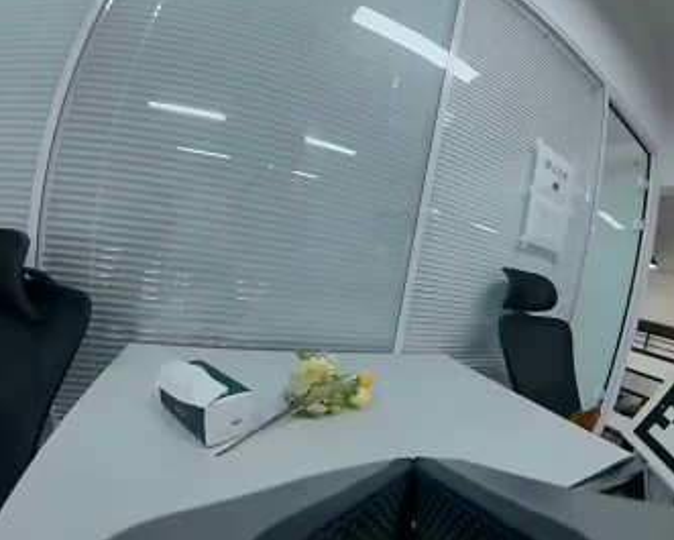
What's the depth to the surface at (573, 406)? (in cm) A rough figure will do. The camera is 92 cm from the surface at (573, 406).
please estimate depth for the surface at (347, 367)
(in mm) About 808 mm.
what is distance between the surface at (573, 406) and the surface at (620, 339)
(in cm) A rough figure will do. 148 cm or so.
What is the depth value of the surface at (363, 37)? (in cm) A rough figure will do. It's roughly 89 cm from the lens.
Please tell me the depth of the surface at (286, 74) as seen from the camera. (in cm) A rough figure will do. Close to 84 cm.
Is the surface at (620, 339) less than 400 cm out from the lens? yes
